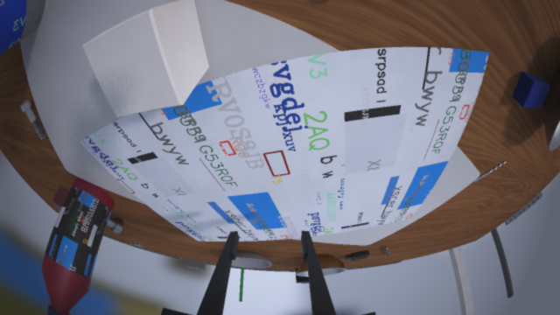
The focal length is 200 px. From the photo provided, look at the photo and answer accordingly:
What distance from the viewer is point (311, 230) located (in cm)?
21.6

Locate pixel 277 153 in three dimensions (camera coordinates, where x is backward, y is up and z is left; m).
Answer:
(-0.121, 0.002, 0.001)

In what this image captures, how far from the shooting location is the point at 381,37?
69 millimetres

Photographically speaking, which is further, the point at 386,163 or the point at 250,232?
the point at 250,232

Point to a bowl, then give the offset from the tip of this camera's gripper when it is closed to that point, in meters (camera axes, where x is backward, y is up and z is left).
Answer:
(250,262), offset (-0.189, -0.136, 0.046)

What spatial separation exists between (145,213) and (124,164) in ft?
0.360

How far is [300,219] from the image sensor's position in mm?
192

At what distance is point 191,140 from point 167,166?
39 mm

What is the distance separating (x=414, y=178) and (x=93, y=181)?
324 millimetres

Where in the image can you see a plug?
(358, 255)

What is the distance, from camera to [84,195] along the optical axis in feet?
0.481

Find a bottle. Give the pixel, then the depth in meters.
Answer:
(83, 241), 0.126 meters

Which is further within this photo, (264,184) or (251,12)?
(264,184)

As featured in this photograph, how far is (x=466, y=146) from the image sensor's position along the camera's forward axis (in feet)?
0.385

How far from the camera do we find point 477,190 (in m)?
0.178

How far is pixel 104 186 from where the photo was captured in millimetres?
161

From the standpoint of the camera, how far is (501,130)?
0.100m

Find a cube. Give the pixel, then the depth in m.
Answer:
[150,59], 0.044 m

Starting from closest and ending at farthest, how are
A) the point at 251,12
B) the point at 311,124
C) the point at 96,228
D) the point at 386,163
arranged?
the point at 251,12 → the point at 311,124 → the point at 386,163 → the point at 96,228

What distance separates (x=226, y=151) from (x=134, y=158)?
0.257 feet

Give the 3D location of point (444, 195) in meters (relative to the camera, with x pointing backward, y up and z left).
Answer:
(-0.172, -0.044, -0.189)
